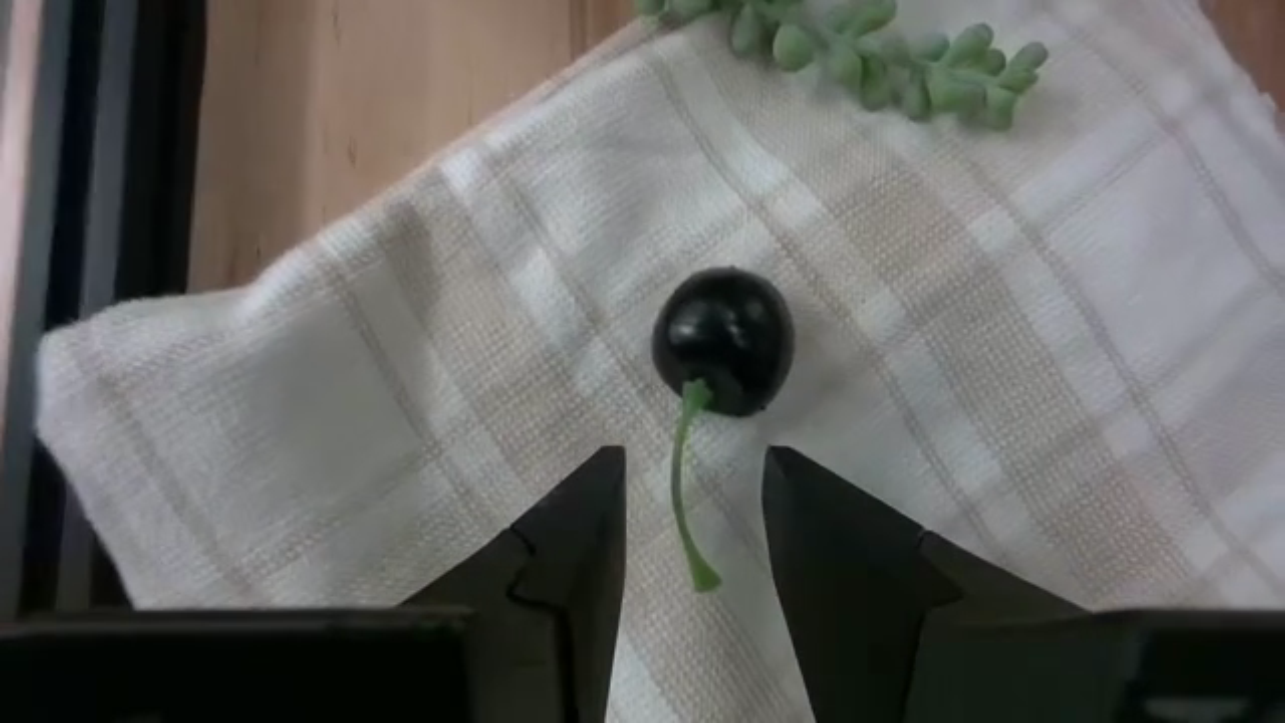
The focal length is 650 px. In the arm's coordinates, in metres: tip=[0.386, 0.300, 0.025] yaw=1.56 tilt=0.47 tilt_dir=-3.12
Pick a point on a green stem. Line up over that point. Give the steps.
Green stem: at (697, 394)
Where the gripper would land: (702, 477)
Gap right in the picture ≈ -0.001 m
Gap up in the picture ≈ 0.014 m
Picture right, in the arm's axes = (cos(yaw), sin(yaw)) = (cos(1.56), sin(1.56)) = (0.011, 1.000)
Picture up, in the arm's axes = (-sin(yaw), cos(yaw)) = (-1.000, 0.011)
Move = gap right * picture right + gap up * picture up = -0.001 * (0.011, 1.000) + 0.014 * (-1.000, 0.011) = (-0.014, -0.001) m
Goal = tip + move = (0.386, 0.300) + (-0.014, -0.001) = (0.372, 0.299) m
Distance to move = sqrt((-0.014)^2 + (-0.001)^2) = 0.014 m
Lined up to begin with (within 0.02 m)? 0.014 < 0.02, so yes
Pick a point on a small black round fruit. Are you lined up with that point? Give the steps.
Small black round fruit: at (725, 324)
Where the gripper would land: (702, 477)
Gap right in the picture ≈ 0.003 m
Gap up in the picture ≈ 0.025 m
Picture right, in the arm's axes = (cos(yaw), sin(yaw)) = (cos(1.56), sin(1.56)) = (0.011, 1.000)
Picture up, in the arm's axes = (-sin(yaw), cos(yaw)) = (-1.000, 0.011)
Move = gap right * picture right + gap up * picture up = 0.003 * (0.011, 1.000) + 0.025 * (-1.000, 0.011) = (-0.025, 0.003) m
Goal = tip + move = (0.386, 0.300) + (-0.025, 0.003) = (0.361, 0.303) m
Distance to move = sqrt((-0.025)^2 + 0.003^2) = 0.025 m
Lined up (within 0.02 m)? 0.025 >= 0.02, so no
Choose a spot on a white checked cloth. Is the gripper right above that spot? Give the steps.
White checked cloth: at (310, 424)
Where the gripper would land: (702, 477)
Gap right in the picture ≈ -0.068 m
Gap up in the picture ≈ 0.008 m
Picture right, in the arm's axes = (cos(yaw), sin(yaw)) = (cos(1.56), sin(1.56)) = (0.011, 1.000)
Picture up, in the arm's axes = (-sin(yaw), cos(yaw)) = (-1.000, 0.011)
Move = gap right * picture right + gap up * picture up = -0.068 * (0.011, 1.000) + 0.008 * (-1.000, 0.011) = (-0.009, -0.068) m
Goal = tip + move = (0.386, 0.300) + (-0.009, -0.068) = (0.377, 0.232) m
Distance to move = sqrt((-0.009)^2 + (-0.068)^2) = 0.069 m
Lined up (within 0.02 m)? 0.069 >= 0.02, so no
